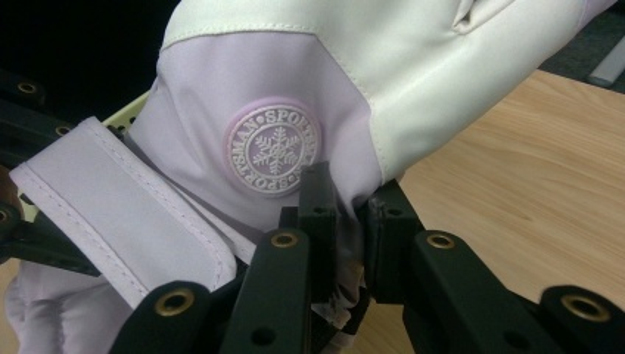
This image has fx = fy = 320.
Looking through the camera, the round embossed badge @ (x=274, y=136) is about 8.4 cm away.
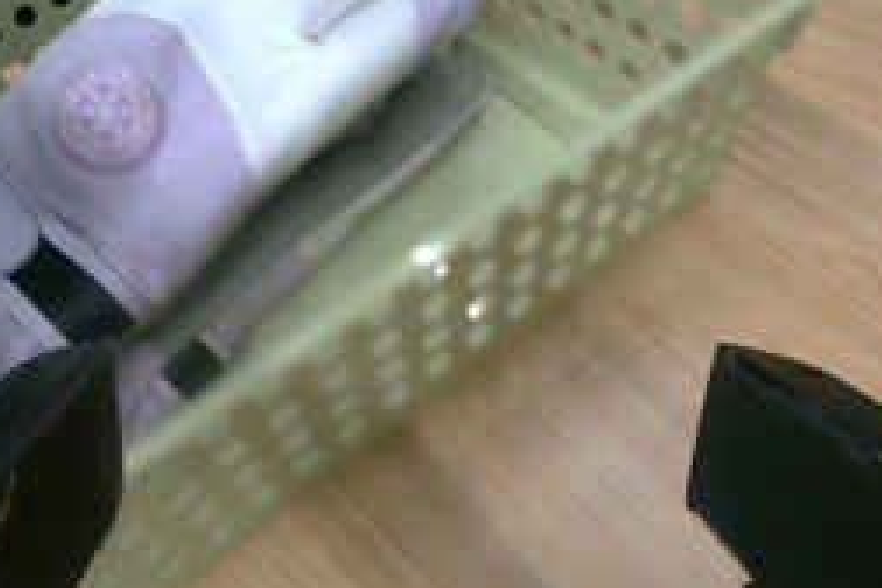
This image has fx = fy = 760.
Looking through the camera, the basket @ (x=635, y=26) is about 24.2 cm away.
